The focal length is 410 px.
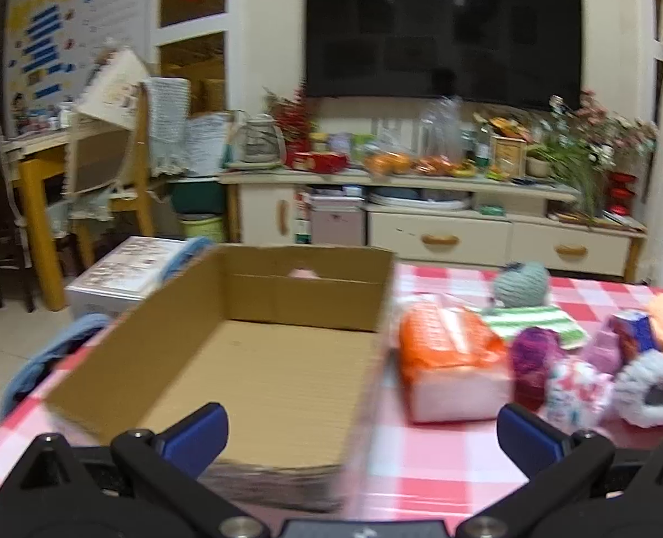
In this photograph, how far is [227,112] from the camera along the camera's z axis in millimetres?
1704

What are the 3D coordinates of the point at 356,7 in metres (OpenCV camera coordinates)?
(0.077, -1.050, 1.413)

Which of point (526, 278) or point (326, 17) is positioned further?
point (326, 17)

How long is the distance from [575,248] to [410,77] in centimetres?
90.7

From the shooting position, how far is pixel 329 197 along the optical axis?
1.465 meters

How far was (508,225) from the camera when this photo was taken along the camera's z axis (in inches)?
53.89

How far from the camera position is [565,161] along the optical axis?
4.527ft

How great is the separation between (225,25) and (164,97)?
464 millimetres

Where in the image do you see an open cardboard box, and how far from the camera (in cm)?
[255,355], 41.4 cm

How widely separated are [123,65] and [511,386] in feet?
5.362

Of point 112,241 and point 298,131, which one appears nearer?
point 298,131

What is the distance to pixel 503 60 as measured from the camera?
136.9cm

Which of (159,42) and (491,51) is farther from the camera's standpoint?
(159,42)

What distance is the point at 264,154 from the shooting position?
1.598 metres

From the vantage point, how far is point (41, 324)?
1356mm

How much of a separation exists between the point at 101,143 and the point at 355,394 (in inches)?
60.76

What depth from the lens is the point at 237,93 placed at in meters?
1.688

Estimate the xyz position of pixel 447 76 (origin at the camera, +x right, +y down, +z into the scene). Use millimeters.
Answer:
(430, -760, 1446)
